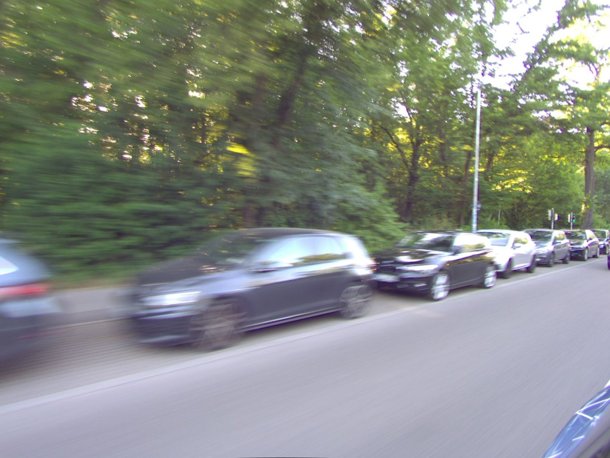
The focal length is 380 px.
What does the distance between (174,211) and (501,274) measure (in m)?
10.1

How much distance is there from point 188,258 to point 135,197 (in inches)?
145

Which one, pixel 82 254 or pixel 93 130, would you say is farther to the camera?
pixel 93 130

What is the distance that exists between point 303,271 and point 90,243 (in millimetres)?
5211

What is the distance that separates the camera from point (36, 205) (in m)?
7.58

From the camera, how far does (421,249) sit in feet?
28.7

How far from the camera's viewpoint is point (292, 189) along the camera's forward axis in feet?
37.3

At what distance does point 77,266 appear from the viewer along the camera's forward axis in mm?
7850

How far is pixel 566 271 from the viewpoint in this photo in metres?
13.6

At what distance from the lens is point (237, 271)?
191 inches

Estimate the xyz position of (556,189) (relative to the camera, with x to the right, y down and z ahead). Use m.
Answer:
(27.33, -4.19, 42.82)

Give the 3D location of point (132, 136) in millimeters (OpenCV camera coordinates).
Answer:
(-4452, -2298, 9526)

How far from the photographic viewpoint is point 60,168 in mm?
8040

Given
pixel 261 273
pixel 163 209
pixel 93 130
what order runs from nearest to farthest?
pixel 261 273, pixel 163 209, pixel 93 130

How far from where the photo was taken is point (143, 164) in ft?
29.8

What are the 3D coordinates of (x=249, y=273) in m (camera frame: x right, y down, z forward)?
(-0.73, 0.55, 4.92)

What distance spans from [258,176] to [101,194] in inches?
165

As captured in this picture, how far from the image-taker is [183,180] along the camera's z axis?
367 inches

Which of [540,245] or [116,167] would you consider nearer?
[116,167]

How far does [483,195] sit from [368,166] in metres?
8.24

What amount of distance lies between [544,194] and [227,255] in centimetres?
4859

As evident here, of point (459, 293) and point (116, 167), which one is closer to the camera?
point (459, 293)

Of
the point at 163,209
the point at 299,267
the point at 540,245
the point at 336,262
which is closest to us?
the point at 299,267
